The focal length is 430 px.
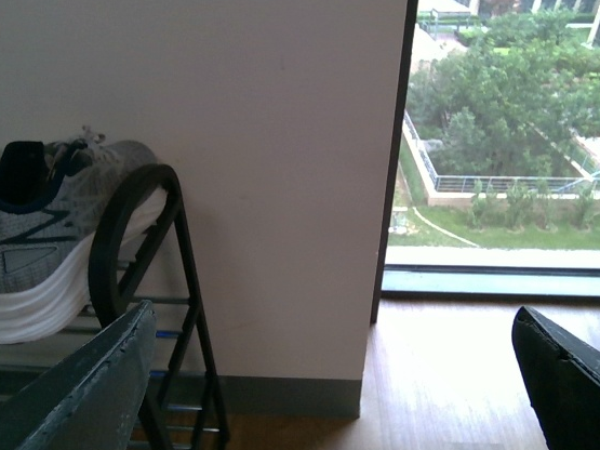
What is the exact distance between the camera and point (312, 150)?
0.506 metres

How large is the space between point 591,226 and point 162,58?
101.2cm

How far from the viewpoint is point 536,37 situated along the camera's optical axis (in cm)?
78.1

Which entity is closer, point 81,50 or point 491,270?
point 81,50

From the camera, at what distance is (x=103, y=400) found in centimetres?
7.7

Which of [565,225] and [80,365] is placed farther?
[565,225]

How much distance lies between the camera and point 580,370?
0.255 ft

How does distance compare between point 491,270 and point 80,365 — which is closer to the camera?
point 80,365

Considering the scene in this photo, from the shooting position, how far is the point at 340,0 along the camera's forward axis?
1.369 feet

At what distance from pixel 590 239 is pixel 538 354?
44.51 inches

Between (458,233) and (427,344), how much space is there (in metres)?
0.268

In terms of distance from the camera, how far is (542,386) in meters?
0.088

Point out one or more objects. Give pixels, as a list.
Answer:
- floor-level window (515,118)

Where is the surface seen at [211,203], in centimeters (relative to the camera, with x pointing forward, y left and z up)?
(54.1, 11.1, 2.7)

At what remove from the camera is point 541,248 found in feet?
3.387

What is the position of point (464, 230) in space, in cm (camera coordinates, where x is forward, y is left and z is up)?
(100.8, -38.5, -1.4)

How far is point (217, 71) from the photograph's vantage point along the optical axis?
456 mm

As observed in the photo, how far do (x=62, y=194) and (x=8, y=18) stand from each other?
0.827 ft
